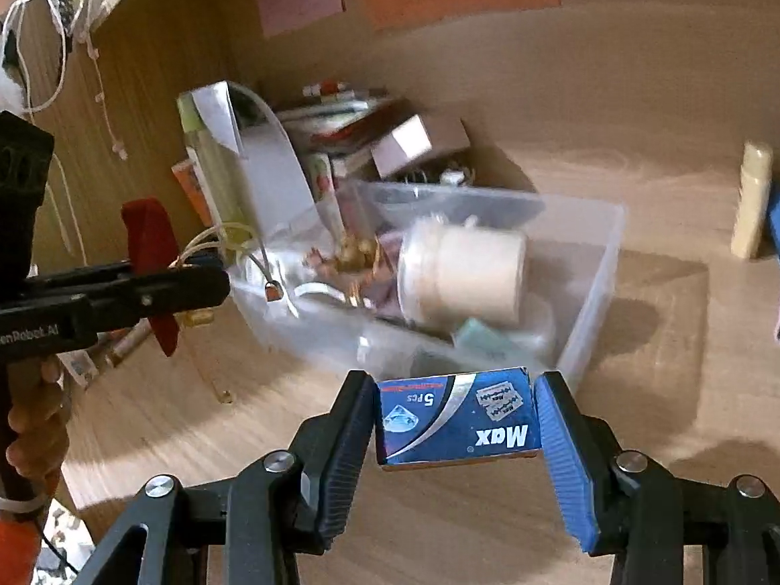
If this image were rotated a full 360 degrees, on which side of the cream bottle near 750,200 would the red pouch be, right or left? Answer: Left
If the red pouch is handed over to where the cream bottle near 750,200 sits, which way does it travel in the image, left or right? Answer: Right
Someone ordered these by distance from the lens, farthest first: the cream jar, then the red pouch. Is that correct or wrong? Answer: Correct
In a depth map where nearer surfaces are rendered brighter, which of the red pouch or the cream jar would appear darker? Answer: The cream jar
